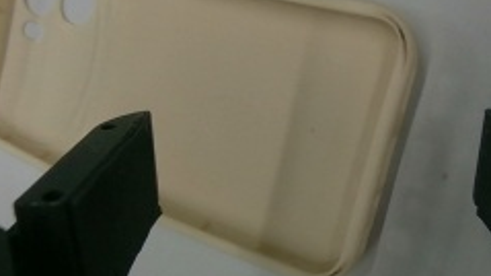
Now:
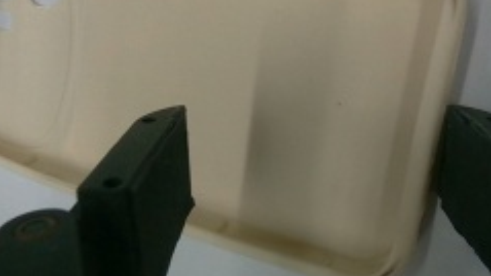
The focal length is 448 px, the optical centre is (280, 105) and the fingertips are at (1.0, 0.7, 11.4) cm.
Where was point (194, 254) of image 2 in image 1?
[178, 248]
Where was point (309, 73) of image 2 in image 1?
[287, 102]
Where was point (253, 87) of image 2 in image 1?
[240, 109]
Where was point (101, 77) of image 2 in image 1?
[115, 88]
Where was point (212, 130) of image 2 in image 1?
[203, 142]
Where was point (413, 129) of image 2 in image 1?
[366, 156]
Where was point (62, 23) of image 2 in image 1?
[88, 40]
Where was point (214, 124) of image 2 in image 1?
[205, 136]
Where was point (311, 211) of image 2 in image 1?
[279, 218]
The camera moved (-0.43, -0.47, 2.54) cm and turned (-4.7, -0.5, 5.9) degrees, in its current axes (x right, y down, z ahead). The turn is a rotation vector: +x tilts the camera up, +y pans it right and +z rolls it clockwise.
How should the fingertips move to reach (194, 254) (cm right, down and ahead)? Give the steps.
Same point in image 1: (178, 248)
Lens distortion: small
Without the rotation = (178, 248) rotated by (4.7, 0.5, -5.9) degrees = (197, 217)
Shift in y = 217 - 254 = -37 px
Pixels from centre = 217 - 105 = 112 px
Depth = (focal length * move down - pixels from centre * move ahead) / shift = (448 * (-0.47) - 112 * 2.54) / (-37) = (-210.56 - 284.48) / (-37) = -495.04 / (-37) = 13.4 cm
Right of the camera = (x - centre x) * depth / focal length = (194 - 280) * 13.4 / 448 = -2.6 cm
Down from the camera = (y - centre y) * depth / focal length = (254 - 105) * 13.4 / 448 = 4.5 cm
From the fingertips = (right, down, depth) - fingertips = (-2.6, 4.5, 13.4) - (1.0, 0.7, 11.4) = (-3.6, 3.8, 2.0) cm
Would the fingertips close on that exact spot? no
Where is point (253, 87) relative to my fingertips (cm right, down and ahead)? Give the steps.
Same point in image 1: (240, 109)
Lens distortion: small
Without the rotation = (240, 109) rotated by (4.7, 0.5, -5.9) degrees = (243, 76)
Shift in y = 76 - 87 = -11 px
Pixels from centre = 76 - 105 = -29 px
Depth = (focal length * move down - pixels from centre * move ahead) / shift = (448 * (-0.47) - (-29) * 2.54) / (-11) = (-210.56 - (-73.66)) / (-11) = -136.9 / (-11) = 12.4 cm
Right of the camera = (x - centre x) * depth / focal length = (253 - 280) * 12.4 / 448 = -0.7 cm
Down from the camera = (y - centre y) * depth / focal length = (87 - 105) * 12.4 / 448 = -0.5 cm
From the fingertips = (right, down, depth) - fingertips = (-0.7, -0.5, 12.4) - (1.0, 0.7, 11.4) = (-1.7, -1.2, 1.0) cm
Would the fingertips close on that exact spot? maybe
